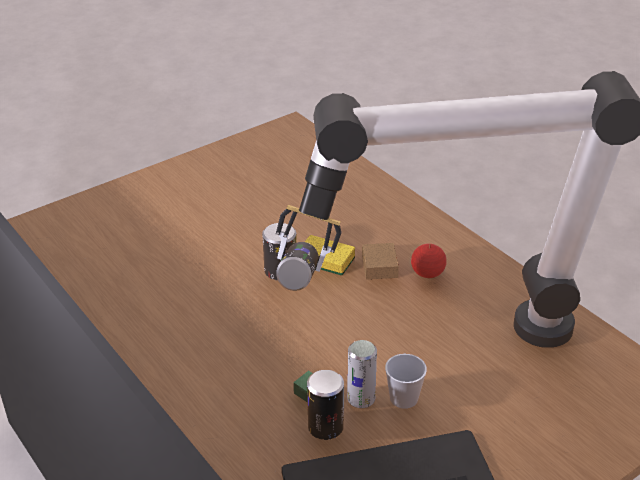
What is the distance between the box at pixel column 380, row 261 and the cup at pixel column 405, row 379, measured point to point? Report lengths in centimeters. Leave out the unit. 35
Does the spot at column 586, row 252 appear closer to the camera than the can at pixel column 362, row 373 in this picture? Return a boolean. false
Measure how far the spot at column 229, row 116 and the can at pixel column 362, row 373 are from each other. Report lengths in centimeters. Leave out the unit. 239
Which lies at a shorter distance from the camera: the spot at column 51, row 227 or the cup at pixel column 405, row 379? cup at pixel column 405, row 379
